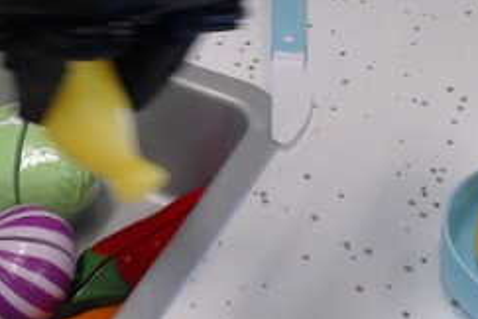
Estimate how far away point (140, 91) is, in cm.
42.0
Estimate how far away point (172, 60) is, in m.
0.402
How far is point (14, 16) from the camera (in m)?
0.376
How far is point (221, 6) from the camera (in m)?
0.404
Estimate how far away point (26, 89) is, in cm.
39.1
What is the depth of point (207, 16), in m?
0.395
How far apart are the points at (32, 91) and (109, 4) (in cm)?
4.6
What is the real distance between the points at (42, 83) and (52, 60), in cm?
1.4
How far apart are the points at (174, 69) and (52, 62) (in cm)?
5.0
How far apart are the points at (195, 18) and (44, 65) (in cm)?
5.3
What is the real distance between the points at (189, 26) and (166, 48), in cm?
1.2
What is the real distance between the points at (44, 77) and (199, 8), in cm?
5.6
